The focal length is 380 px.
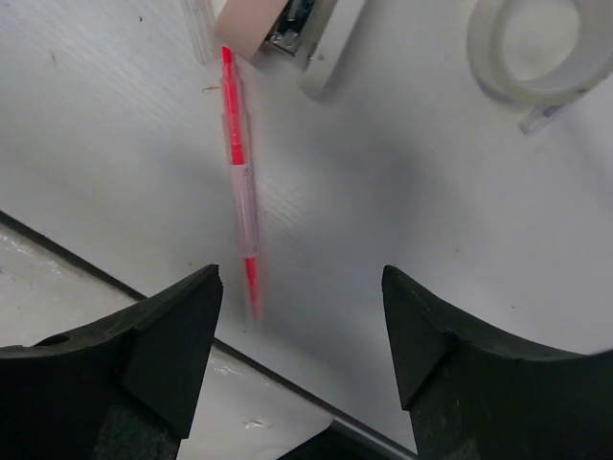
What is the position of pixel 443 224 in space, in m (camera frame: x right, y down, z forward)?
(0.066, -0.001, 0.192)

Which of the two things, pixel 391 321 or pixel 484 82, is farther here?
pixel 484 82

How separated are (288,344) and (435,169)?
0.134 m

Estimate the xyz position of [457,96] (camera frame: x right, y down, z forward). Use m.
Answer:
(0.061, -0.056, 0.159)

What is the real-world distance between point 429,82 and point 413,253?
8.7 cm

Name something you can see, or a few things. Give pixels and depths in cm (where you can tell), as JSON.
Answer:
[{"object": "pink-white clip", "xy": [253, 23], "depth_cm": 12.0}, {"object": "table", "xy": [403, 221], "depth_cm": 19.0}, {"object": "thin pink pen", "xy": [239, 183], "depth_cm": 17.2}, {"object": "clear tape ring", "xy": [532, 90]}]

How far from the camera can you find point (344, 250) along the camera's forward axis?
19.6 cm

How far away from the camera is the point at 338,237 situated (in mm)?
191

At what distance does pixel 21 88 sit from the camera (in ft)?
0.474

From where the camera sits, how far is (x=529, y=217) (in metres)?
0.194

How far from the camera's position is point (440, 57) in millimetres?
151

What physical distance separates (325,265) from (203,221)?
6.6 centimetres

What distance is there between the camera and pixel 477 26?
5.70 inches

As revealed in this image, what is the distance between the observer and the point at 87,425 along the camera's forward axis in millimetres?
66

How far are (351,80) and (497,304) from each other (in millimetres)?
160

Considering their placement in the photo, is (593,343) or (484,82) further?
(593,343)

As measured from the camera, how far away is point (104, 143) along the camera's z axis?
158 mm

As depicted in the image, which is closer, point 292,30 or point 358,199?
point 292,30
